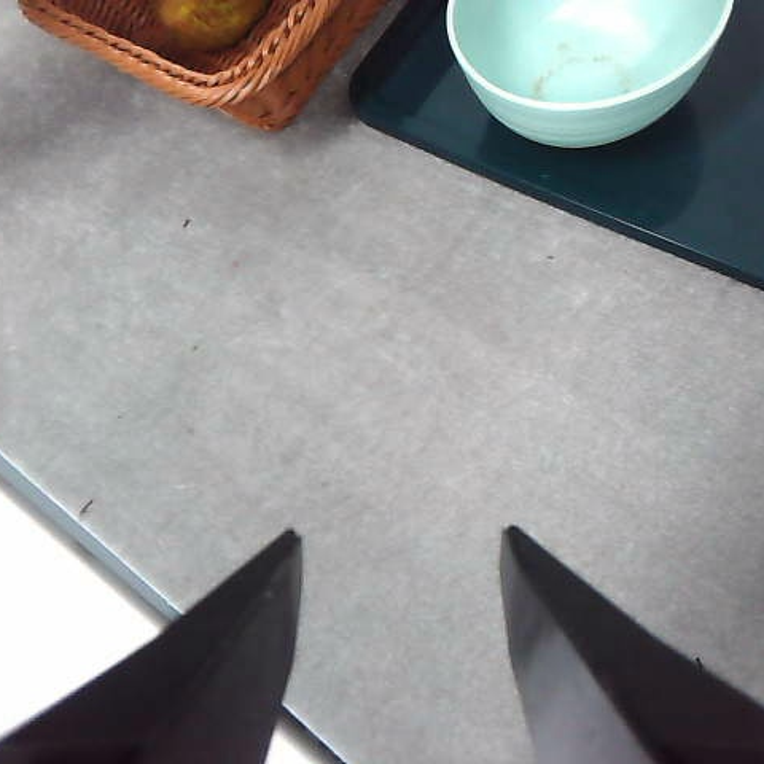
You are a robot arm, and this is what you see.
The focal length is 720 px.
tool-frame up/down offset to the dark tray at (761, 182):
1.5 in up.
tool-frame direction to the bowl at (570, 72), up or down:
Up.
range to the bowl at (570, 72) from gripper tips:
12.5 in.
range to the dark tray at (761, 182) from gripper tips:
11.0 in.
